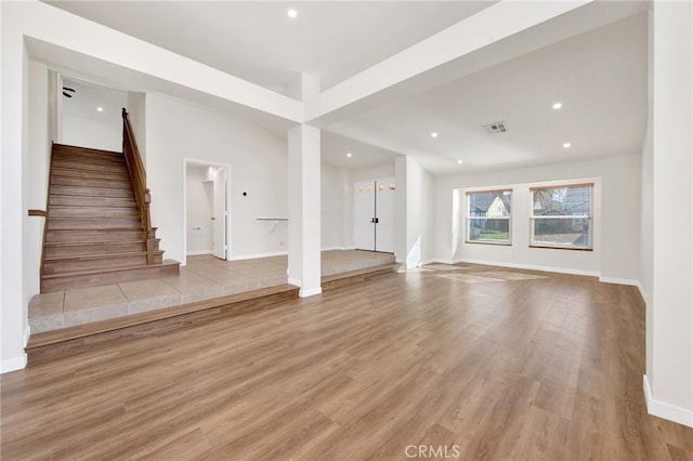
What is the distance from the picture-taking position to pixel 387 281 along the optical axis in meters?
5.33

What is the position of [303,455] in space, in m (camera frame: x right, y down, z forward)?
(-0.22, 1.14, 1.37)

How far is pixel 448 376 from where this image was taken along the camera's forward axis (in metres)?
2.09

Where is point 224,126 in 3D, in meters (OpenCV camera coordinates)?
(-2.65, -2.27, 5.83)

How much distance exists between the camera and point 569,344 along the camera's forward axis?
2.65 metres

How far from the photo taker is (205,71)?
2.98 m

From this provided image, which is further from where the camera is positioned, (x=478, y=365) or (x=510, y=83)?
(x=510, y=83)

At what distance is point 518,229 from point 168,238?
810 centimetres

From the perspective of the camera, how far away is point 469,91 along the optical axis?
3.77 m

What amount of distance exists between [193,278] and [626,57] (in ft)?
19.8

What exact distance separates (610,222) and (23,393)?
27.5ft

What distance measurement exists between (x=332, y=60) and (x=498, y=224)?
6139 mm

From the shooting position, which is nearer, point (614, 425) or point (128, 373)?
point (614, 425)

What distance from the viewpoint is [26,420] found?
62.7 inches

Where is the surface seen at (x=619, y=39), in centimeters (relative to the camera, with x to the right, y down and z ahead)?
(273, -191, 268)

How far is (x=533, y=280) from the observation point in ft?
18.1

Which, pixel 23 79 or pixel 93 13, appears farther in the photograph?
pixel 93 13

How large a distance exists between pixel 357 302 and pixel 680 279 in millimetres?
3083

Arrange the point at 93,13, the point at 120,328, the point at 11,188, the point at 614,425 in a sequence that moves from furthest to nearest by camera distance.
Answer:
the point at 93,13 → the point at 120,328 → the point at 11,188 → the point at 614,425

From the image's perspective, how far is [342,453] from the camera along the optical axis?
1372mm

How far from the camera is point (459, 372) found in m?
2.14

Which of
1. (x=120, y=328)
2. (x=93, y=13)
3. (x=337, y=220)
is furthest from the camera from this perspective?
(x=337, y=220)

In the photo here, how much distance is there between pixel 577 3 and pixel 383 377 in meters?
2.92
